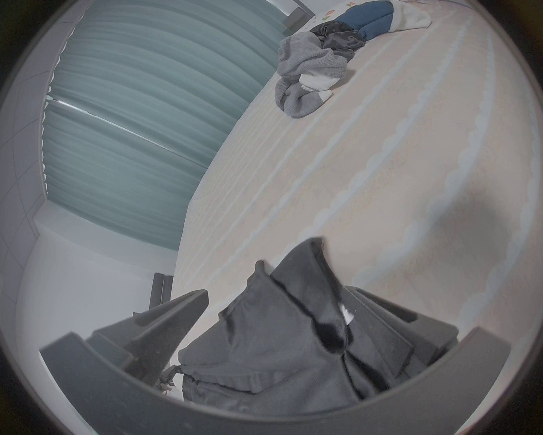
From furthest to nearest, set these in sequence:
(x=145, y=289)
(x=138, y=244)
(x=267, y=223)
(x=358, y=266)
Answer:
(x=138, y=244) > (x=145, y=289) > (x=267, y=223) > (x=358, y=266)

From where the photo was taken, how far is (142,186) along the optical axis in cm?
140.2

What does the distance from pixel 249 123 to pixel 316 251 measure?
2.345 feet

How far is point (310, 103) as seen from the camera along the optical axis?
0.25m

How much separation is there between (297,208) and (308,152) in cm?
9.6

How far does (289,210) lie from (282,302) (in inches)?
4.82

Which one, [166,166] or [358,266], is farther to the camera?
[166,166]

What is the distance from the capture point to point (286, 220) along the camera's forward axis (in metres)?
0.21

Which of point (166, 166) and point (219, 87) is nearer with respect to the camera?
point (219, 87)

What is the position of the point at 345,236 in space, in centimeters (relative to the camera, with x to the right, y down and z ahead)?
(7.4, 1.9, 13.6)

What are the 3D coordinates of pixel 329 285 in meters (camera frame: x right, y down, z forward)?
(0.055, 0.063, 0.124)

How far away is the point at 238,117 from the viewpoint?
3.982 feet

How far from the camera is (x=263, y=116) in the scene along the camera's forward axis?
0.49 meters

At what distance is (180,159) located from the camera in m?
1.34

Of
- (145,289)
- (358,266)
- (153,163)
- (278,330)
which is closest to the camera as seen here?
(358,266)

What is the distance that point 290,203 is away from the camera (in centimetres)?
21.4

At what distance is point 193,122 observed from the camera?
1138 mm

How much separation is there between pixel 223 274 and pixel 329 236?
0.25 meters

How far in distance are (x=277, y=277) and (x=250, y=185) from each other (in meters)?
0.23

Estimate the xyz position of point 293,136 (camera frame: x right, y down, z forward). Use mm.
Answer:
(45, -161, 269)

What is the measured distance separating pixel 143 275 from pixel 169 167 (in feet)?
5.40

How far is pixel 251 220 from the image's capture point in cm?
28.4
